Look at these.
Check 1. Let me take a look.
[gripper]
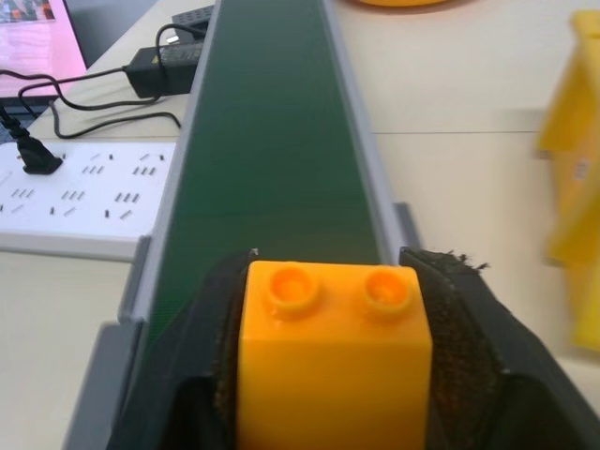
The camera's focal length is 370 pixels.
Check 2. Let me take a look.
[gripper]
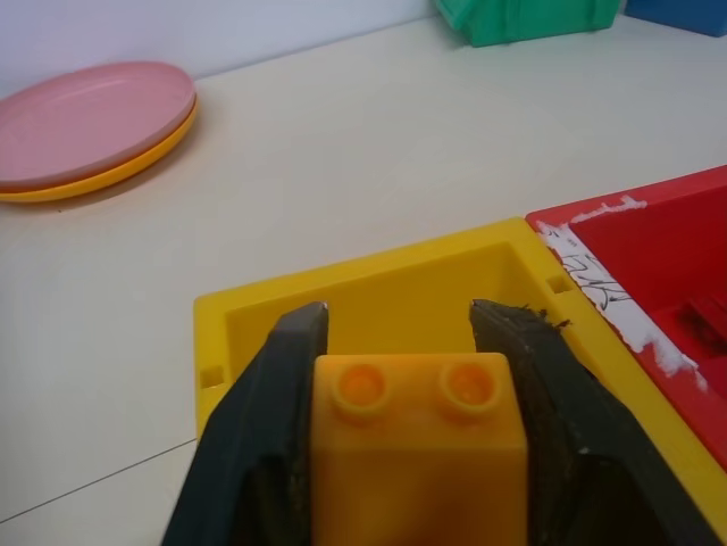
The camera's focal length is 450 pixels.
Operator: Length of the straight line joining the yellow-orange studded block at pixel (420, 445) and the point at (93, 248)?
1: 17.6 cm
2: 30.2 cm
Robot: 2: 30.2 cm
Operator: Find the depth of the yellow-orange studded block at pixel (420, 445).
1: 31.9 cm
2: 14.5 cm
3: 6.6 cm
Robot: 3: 6.6 cm
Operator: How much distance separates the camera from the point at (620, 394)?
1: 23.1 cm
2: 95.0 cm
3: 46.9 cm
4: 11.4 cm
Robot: 4: 11.4 cm
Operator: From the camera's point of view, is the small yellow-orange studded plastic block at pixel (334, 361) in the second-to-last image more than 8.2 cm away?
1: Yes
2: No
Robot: 2: No
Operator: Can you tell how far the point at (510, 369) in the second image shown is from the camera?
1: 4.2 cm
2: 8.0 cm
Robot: 2: 8.0 cm
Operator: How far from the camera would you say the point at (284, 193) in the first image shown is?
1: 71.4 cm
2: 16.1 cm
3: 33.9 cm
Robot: 2: 16.1 cm
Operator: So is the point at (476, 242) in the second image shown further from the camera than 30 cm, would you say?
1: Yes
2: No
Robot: 2: No
